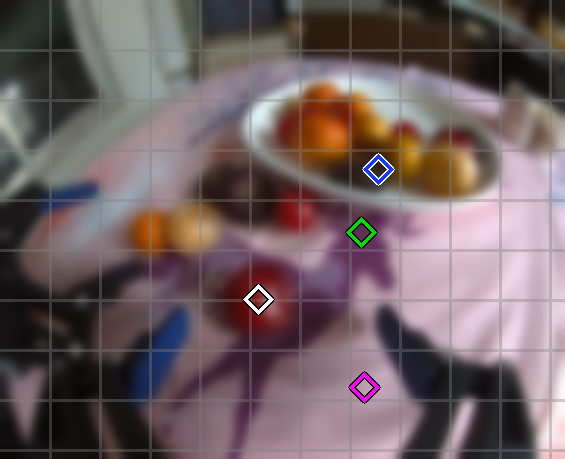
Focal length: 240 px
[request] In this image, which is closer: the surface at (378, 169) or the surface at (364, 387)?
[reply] surface at (364, 387)
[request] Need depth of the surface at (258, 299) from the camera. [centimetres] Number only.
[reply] 10.4
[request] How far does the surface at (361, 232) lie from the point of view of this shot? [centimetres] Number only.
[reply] 15.3
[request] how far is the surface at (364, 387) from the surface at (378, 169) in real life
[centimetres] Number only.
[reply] 12.8
